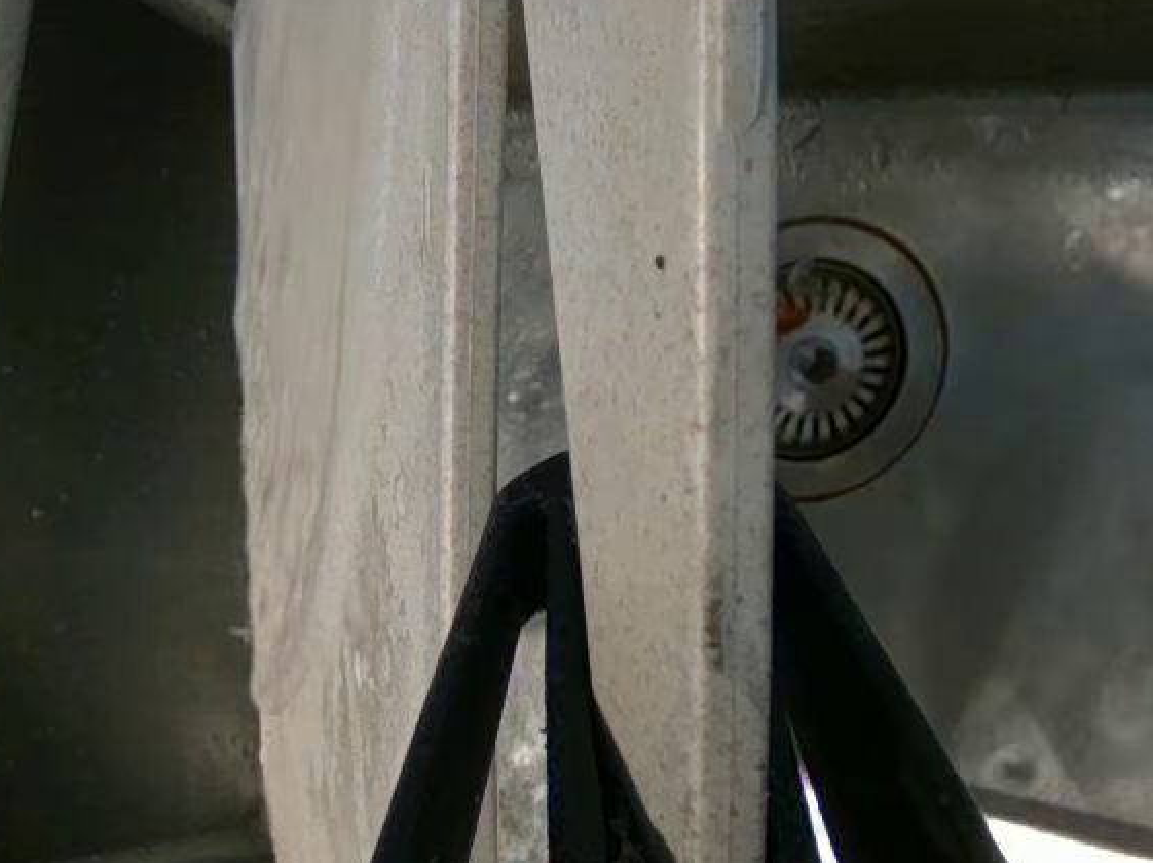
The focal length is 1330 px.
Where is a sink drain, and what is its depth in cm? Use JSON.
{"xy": [860, 327], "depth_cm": 53.1}
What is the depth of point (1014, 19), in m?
0.454
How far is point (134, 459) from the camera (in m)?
0.579
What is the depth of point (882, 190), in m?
0.529
